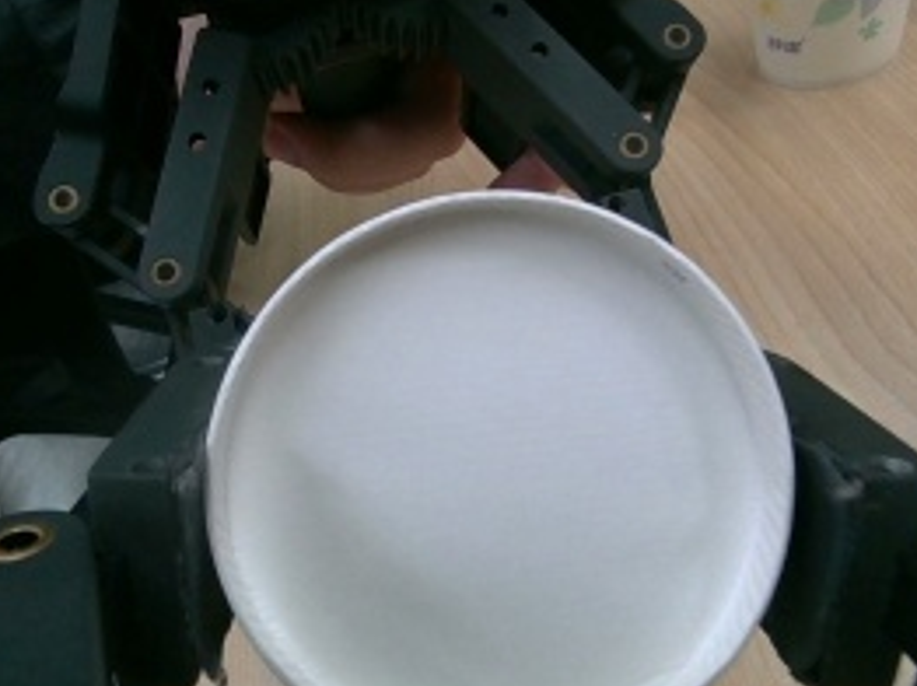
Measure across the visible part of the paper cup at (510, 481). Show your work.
Real size: about 5.6 cm
Edge pixels: (211, 481), (789, 481)
Apparent size = 789 - 211 = 578 px
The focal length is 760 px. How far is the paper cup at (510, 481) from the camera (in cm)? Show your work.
Depth = focal length * real size / apparent size = 760 * 5.6 / 578 = 7.4 cm
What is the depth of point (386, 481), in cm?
7.6
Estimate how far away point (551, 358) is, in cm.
7.6
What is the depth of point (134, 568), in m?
0.069
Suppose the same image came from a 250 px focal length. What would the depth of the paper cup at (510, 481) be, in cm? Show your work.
Depth = focal length * real size / apparent size = 250 * 5.6 / 578 = 2.4 cm
